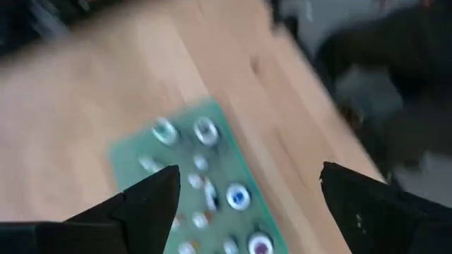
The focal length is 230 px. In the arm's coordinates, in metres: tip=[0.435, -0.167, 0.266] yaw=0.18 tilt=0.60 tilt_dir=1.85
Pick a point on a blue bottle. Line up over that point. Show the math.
Blue bottle: at (238, 196)
Going straight down, the gripper lands at: (245, 181)
Error right in the picture ≈ -0.012 m
Error up in the picture ≈ -0.023 m
Picture right, in the arm's axes = (cos(yaw), sin(yaw)) = (cos(0.18), sin(0.18)) = (0.984, 0.179)
Picture up, in the arm's axes = (-sin(yaw), cos(yaw)) = (-0.179, 0.984)
Move = error right × picture right + error up × picture up = -0.012 × (0.984, 0.179) + (-0.023) × (-0.179, 0.984) = (-0.008, -0.025) m
Goal = tip + move = (0.435, -0.167) + (-0.008, -0.025) = (0.427, -0.192) m
Distance to move = √((-0.008)² + (-0.025)²) = 0.026 m
Lined up before the move (within 0.02 m)? 0.026 ≥ 0.02, so no
